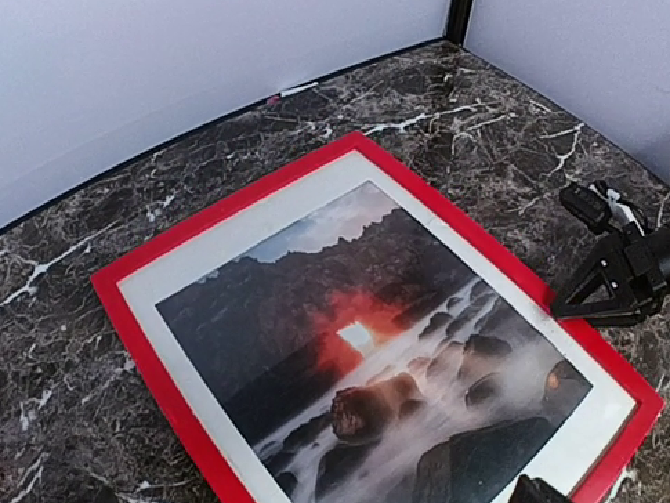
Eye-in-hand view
Of the surface at column 54, row 279 and the surface at column 547, row 93, which has the smaller depth?
=> surface at column 54, row 279
How much distance separates the camera from the surface at column 0, row 149, in centimeters? Number only.
=> 42.6
Give me the range from the camera to the surface at column 491, row 464. In centimeters, please. Number only.
=> 33.4
Now determine: the surface at column 160, row 241 or the surface at column 560, row 0, which is farther from the camera?
=> surface at column 560, row 0
